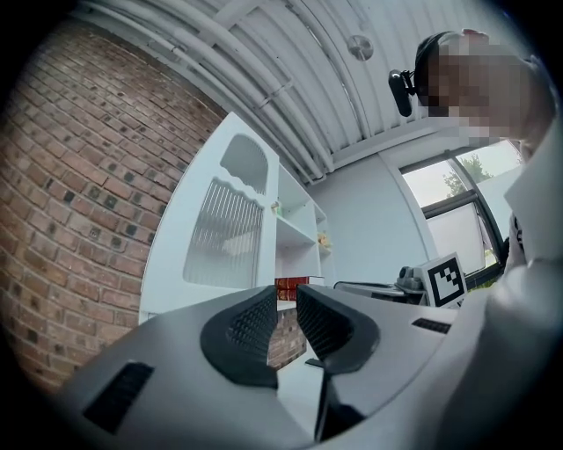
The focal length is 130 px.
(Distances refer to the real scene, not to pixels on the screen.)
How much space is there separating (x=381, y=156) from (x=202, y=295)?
1961 millimetres

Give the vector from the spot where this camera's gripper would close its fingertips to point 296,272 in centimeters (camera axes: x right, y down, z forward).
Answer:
(7.3, 25.2, 64.7)

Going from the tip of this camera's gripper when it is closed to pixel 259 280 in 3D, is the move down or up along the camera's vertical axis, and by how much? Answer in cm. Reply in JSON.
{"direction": "down", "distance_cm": 10.2}

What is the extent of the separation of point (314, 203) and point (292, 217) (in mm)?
186

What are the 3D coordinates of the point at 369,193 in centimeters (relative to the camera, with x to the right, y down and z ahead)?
(93.4, -29.7, 125.8)

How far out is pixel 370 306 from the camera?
0.206 ft

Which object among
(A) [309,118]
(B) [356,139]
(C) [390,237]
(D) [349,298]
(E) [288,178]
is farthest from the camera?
(B) [356,139]

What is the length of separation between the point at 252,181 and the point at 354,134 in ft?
5.59

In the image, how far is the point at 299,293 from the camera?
4.13 inches

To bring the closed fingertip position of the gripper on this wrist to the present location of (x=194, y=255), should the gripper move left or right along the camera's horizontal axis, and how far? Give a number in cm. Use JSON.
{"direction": "left", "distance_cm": 17.5}

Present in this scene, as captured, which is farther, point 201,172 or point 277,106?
point 277,106

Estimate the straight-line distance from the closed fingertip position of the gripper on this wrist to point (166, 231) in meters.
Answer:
0.23

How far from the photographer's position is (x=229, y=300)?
0.08 meters

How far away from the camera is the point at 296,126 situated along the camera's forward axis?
1306mm

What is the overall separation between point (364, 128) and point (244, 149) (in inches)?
65.22

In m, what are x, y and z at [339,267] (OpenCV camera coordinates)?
(0.543, 0.435, 1.161)

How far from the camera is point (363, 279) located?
99.2 centimetres

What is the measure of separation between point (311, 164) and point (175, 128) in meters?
1.23

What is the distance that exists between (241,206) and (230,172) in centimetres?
10.3

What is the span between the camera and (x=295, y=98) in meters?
1.08

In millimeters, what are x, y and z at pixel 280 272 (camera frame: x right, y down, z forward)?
(-13, 314, 796)

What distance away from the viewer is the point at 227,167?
350 mm

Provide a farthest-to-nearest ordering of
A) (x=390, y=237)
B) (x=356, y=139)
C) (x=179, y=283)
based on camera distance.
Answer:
(x=356, y=139), (x=390, y=237), (x=179, y=283)

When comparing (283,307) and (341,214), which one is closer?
(283,307)

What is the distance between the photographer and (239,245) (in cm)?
32.1

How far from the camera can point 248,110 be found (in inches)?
34.86

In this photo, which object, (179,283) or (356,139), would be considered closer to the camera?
(179,283)
